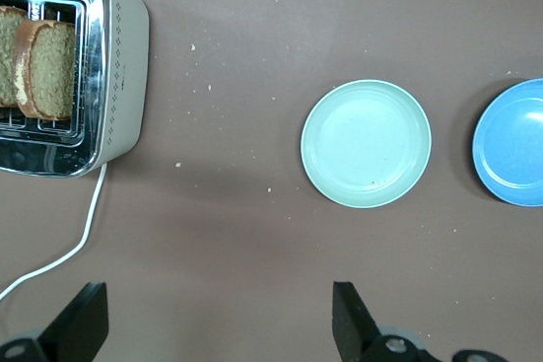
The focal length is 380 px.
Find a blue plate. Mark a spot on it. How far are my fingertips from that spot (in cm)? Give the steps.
Where the fingertips would meet: pixel (221, 289), depth: about 16.4 cm
Blue plate: pixel (514, 143), depth: about 58.4 cm
Forward = object depth - fingertip depth = 58.4 - 16.4 = 42.0 cm
Right of the fingertips: about 42.6 cm
Down from the fingertips: about -6.5 cm
Straight-line distance = sqrt(forward^2 + right^2 + down^2) = sqrt(42.0^2 + 42.6^2 + (-6.5)^2) = 60.2 cm
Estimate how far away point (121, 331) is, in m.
0.659
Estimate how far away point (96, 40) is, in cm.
40.8
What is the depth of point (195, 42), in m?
0.579
